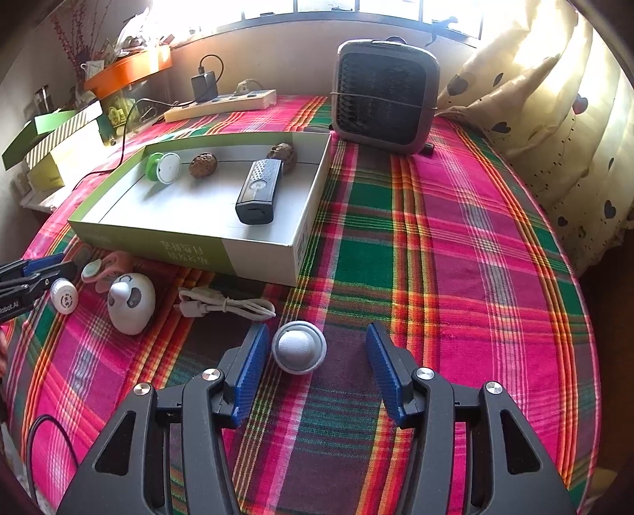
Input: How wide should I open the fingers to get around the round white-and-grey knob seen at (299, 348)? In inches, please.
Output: Close to 1 in.
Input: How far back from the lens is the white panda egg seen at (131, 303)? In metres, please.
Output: Somewhere near 0.12 m.
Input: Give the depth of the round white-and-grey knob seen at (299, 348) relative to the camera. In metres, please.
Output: That's 0.10 m.
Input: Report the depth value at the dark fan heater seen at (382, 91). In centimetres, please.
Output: 20 cm from the camera.
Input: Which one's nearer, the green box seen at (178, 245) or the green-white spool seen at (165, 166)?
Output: The green box, it seems.
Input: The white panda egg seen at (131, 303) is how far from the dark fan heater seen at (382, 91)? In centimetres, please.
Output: Straight line: 29 cm.
